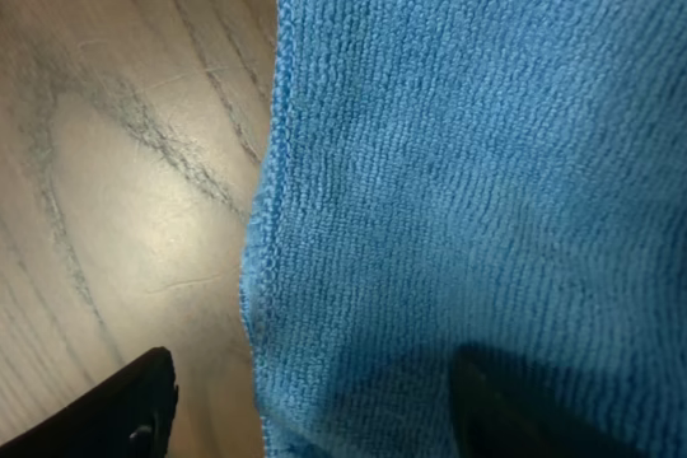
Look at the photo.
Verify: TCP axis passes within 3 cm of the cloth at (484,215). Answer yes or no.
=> No.
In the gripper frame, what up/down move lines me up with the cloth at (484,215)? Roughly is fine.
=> Up 3 cm.
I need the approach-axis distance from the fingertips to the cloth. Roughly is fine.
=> 2 cm.
